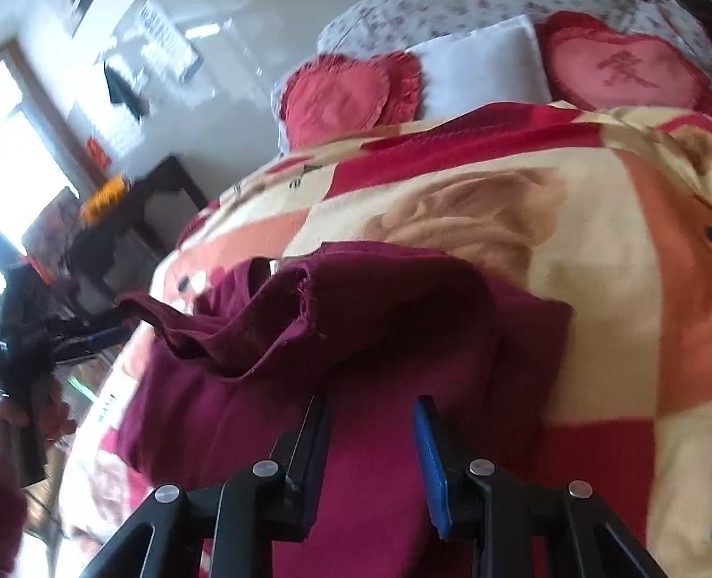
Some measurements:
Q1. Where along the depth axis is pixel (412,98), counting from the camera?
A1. 60.6 centimeters

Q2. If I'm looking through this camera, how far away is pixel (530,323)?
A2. 13.9 centimeters

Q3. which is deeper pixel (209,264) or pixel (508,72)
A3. Pixel (508,72)

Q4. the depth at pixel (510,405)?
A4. 12.8 centimeters

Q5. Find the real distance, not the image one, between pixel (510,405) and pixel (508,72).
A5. 67.8 centimeters

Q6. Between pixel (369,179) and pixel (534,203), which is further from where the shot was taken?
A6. Pixel (369,179)

